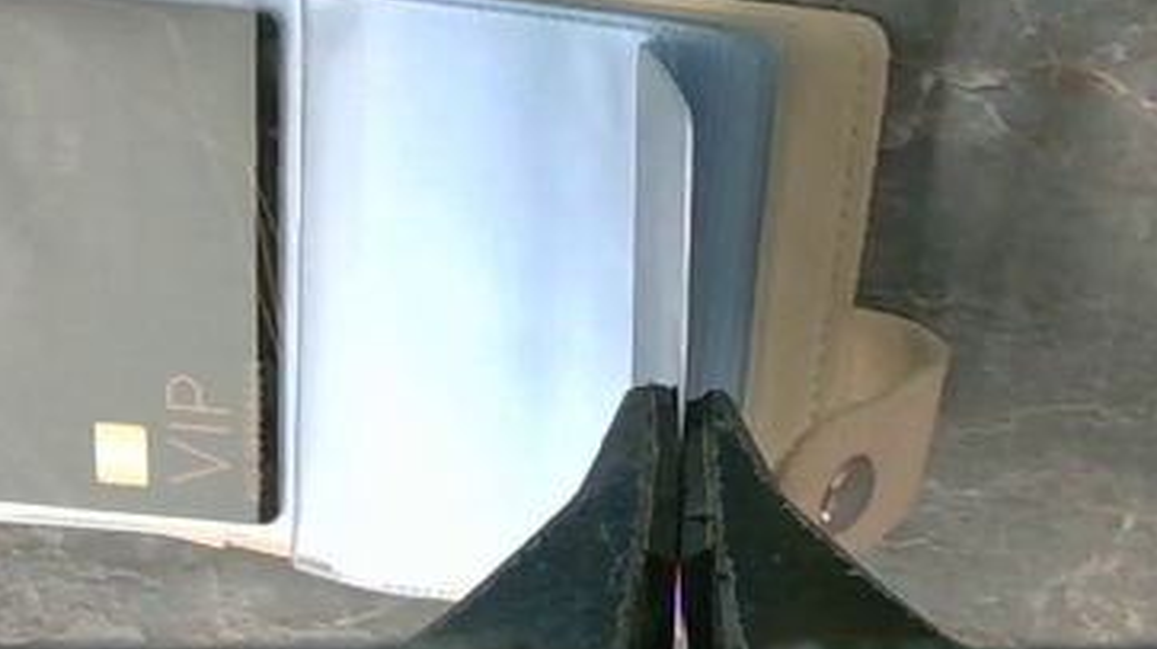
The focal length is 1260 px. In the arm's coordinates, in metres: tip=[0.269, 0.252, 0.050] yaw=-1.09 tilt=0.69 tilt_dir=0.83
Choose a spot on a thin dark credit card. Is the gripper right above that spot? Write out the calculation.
Thin dark credit card: at (103, 126)
Where the gripper would land: (715, 375)
Error right in the image ≈ -0.097 m
Error up in the image ≈ 0.029 m
Image right, in the arm's axes = (cos(yaw), sin(yaw)) = (cos(-1.09), sin(-1.09)) = (0.462, -0.887)
Image up, in the arm's axes = (-sin(yaw), cos(yaw)) = (0.887, 0.462)
Move = error right × image right + error up × image up = -0.097 × (0.462, -0.887) + 0.029 × (0.887, 0.462) = (-0.019, 0.099) m
Target = tip + move = (0.269, 0.252) + (-0.019, 0.099) = (0.250, 0.351) m
Distance to move = √((-0.019)² + 0.099²) = 0.101 m
Lined up (within 0.02 m)? 0.101 ≥ 0.02, so no
